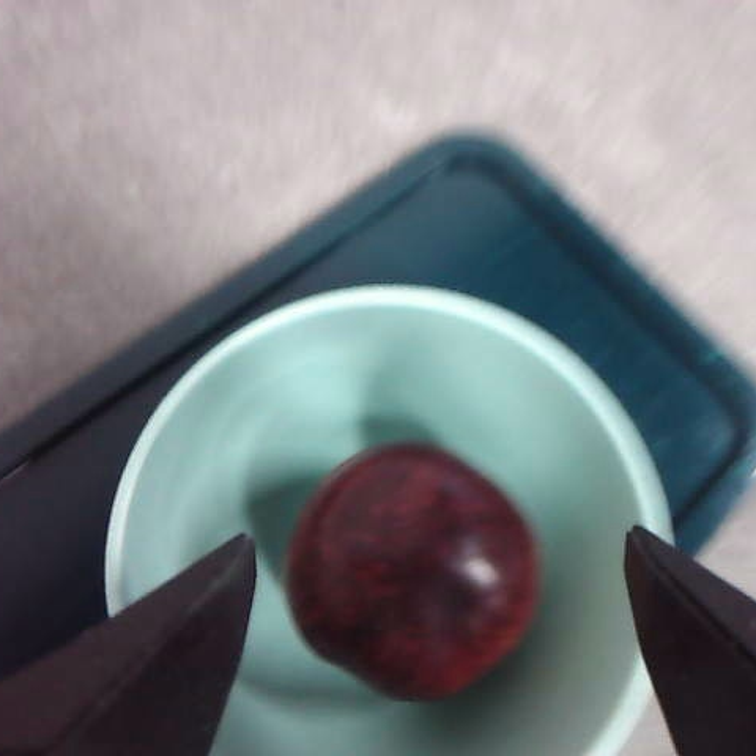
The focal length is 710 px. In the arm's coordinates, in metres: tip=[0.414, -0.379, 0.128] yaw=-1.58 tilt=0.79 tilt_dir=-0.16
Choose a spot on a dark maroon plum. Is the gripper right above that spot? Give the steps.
Dark maroon plum: at (413, 572)
Going straight down, the gripper lands at: (427, 579)
Error right in the picture ≈ -0.003 m
Error up in the picture ≈ 0.002 m
Picture right, in the arm's axes = (cos(yaw), sin(yaw)) = (cos(-1.58), sin(-1.58)) = (-0.009, -1.000)
Picture up, in the arm's axes = (-sin(yaw), cos(yaw)) = (1.000, -0.009)
Move = error right × picture right + error up × picture up = -0.003 × (-0.009, -1.000) + 0.002 × (1.000, -0.009) = (0.002, 0.003) m
Goal = tip + move = (0.414, -0.379) + (0.002, 0.003) = (0.416, -0.376) m
Distance to move = √(0.002² + 0.003²) = 0.004 m
Lined up (within 0.02 m)? 0.004 < 0.02, so yes
